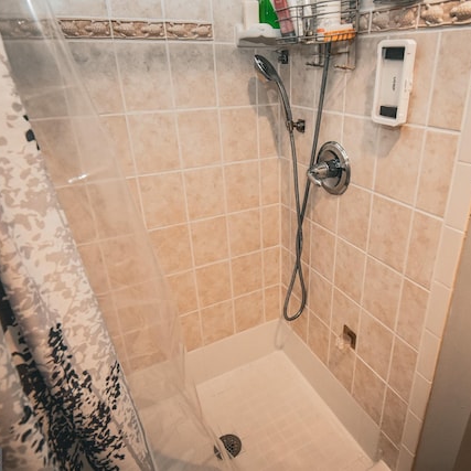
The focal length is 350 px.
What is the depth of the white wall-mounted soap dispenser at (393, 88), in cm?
86.0
